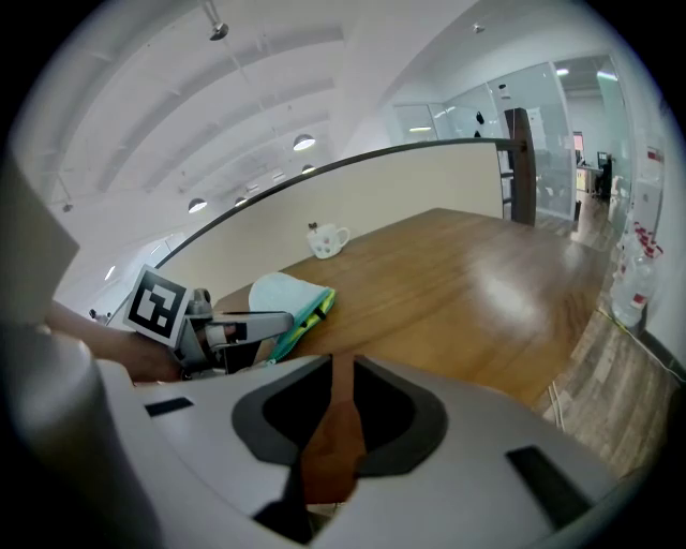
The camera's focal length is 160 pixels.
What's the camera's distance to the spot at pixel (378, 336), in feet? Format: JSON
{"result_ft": 0.7}
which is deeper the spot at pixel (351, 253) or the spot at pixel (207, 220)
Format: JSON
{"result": "spot at pixel (207, 220)"}
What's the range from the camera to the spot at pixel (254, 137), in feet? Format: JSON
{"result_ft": 9.4}
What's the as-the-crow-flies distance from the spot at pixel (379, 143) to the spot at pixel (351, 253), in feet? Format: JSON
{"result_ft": 11.9}
